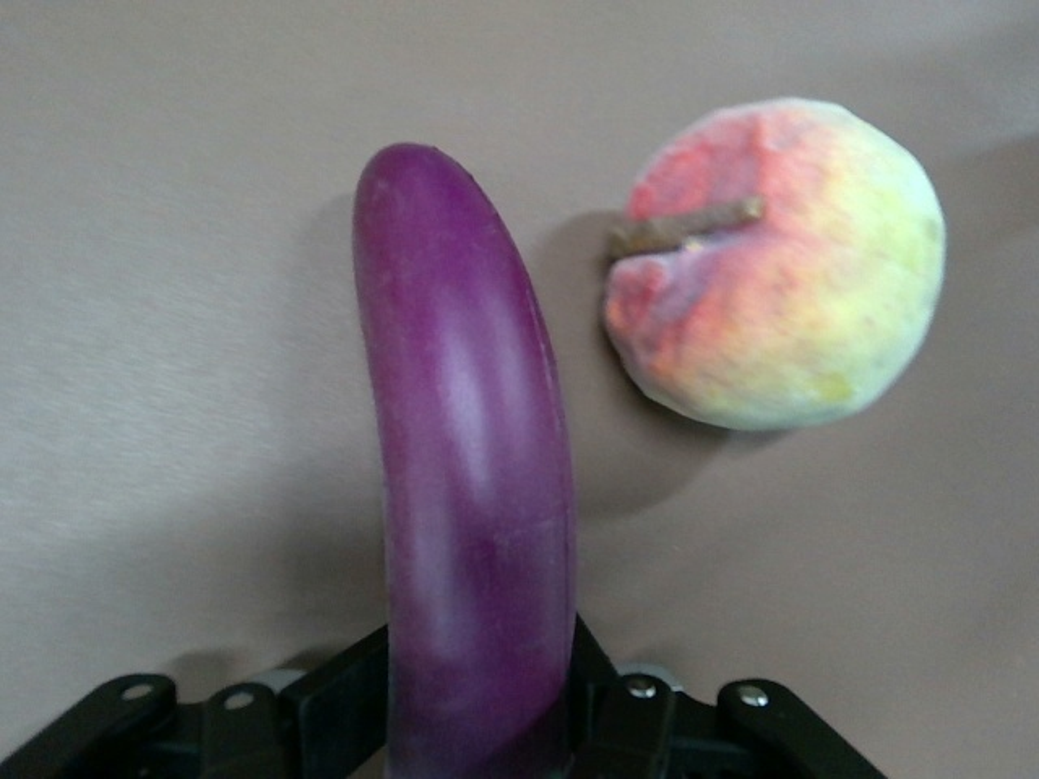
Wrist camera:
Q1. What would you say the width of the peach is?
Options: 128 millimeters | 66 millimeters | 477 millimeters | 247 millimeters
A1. 66 millimeters

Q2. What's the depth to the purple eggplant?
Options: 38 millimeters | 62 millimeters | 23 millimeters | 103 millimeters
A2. 103 millimeters

